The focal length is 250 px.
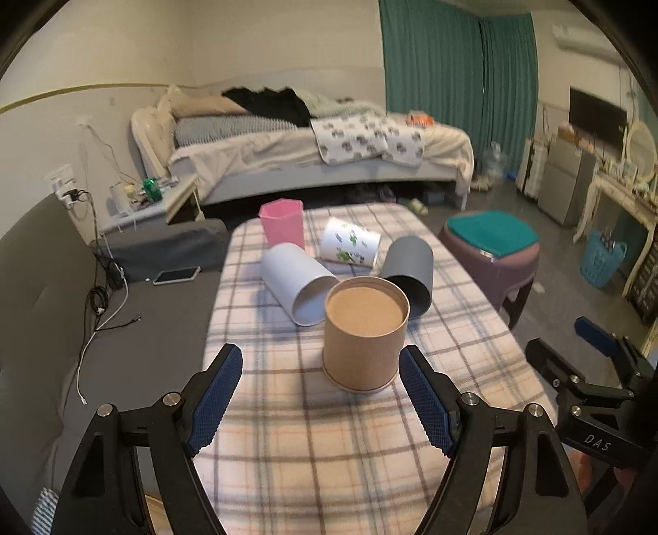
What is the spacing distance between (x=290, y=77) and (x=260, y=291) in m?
2.787

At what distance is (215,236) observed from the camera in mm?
728

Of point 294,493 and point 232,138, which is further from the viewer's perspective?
point 232,138

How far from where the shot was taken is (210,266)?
0.778 meters

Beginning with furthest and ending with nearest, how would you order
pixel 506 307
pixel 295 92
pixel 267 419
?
1. pixel 295 92
2. pixel 506 307
3. pixel 267 419

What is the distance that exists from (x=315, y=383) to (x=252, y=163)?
1.356m

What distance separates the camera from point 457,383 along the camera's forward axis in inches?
9.06

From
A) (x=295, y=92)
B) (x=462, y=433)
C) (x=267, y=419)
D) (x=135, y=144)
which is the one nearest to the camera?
(x=462, y=433)

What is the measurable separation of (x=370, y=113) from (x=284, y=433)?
73.39 inches

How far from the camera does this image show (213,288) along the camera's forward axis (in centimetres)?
69.2

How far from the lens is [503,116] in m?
2.167

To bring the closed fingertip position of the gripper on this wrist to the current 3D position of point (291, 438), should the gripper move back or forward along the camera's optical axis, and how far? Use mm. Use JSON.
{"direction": "forward", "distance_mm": 75}

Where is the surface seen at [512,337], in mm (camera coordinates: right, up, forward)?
(257, -73, 259)

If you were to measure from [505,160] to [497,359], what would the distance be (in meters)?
2.932

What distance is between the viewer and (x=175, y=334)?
0.564 metres

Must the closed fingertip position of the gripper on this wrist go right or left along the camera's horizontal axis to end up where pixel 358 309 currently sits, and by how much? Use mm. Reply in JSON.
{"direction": "right", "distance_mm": 34}

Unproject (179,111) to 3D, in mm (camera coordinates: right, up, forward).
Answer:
(-976, 1186, 1260)

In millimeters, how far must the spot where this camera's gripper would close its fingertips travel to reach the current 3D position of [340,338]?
74

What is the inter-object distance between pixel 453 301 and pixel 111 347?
0.817m

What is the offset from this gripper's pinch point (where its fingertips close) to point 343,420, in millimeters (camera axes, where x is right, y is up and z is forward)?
(23, -98, 87)

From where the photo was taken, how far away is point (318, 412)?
22.6cm

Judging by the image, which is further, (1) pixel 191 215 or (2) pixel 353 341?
(1) pixel 191 215

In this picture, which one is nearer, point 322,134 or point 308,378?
point 308,378

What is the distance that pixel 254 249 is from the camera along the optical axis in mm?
457

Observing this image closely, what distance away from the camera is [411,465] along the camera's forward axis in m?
0.173

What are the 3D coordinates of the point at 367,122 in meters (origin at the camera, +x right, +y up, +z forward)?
(0.290, 0.971, 1.308)

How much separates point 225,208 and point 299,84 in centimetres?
169.5
